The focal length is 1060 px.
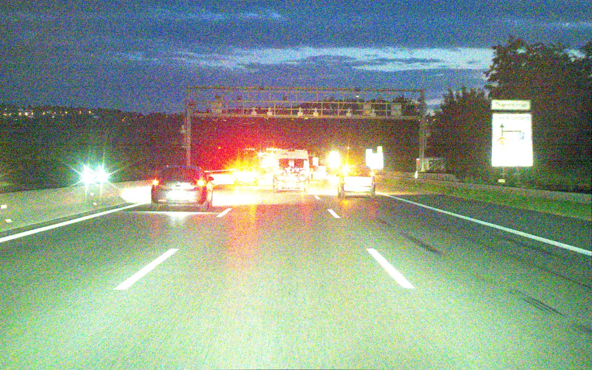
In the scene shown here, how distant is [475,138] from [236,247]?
61.5 metres

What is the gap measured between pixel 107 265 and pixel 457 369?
8.51 m

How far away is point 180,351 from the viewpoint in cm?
860

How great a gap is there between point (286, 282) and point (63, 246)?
21.4 feet

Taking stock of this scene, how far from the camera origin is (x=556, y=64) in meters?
58.9

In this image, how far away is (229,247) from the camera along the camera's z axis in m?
18.8

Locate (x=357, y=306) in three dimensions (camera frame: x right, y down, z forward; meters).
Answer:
(0.69, 1.34, 11.41)

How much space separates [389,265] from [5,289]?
5878 mm

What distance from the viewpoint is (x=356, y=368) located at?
25.8ft

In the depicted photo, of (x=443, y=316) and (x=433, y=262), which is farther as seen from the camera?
(x=433, y=262)

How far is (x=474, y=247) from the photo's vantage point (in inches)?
768

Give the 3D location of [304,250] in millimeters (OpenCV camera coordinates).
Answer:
(177, 1195, 18244)

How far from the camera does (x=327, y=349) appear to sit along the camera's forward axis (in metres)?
8.72

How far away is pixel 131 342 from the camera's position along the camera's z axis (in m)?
8.91

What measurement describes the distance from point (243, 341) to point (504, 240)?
13.4m

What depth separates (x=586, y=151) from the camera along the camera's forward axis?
5160 centimetres

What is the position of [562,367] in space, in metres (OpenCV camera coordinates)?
(2.02, 1.40, 7.95)

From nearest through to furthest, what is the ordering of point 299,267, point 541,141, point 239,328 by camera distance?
point 239,328
point 299,267
point 541,141

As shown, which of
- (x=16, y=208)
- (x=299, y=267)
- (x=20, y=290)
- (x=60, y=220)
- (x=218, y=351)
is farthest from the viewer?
(x=60, y=220)

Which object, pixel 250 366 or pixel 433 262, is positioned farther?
pixel 433 262

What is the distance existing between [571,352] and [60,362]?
411 cm

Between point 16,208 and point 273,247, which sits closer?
point 273,247

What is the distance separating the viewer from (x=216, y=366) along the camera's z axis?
7.93 m
